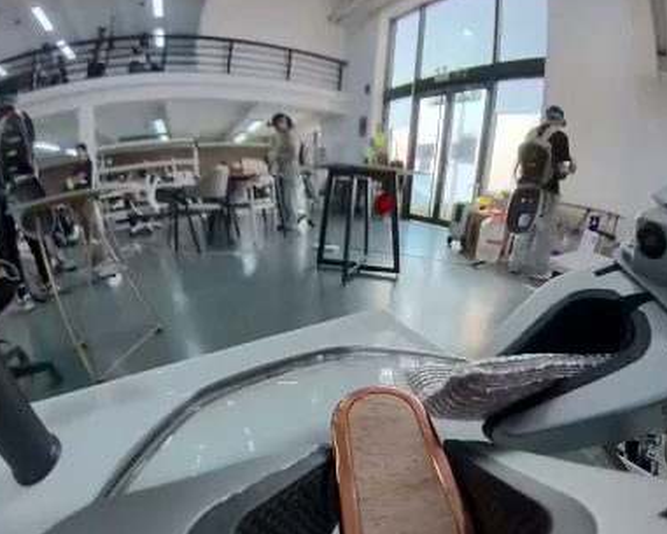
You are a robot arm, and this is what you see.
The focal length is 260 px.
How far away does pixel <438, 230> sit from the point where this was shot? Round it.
Roughly 4.1 m from the viewpoint.
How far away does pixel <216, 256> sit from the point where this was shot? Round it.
Roughly 2.4 m from the viewpoint.
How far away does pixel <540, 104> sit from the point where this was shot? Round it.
Roughly 2.7 m from the viewpoint.
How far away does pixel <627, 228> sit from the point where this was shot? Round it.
Roughly 1.8 m from the viewpoint.
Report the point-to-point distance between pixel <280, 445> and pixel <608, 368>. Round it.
That's roughly 0.2 m.
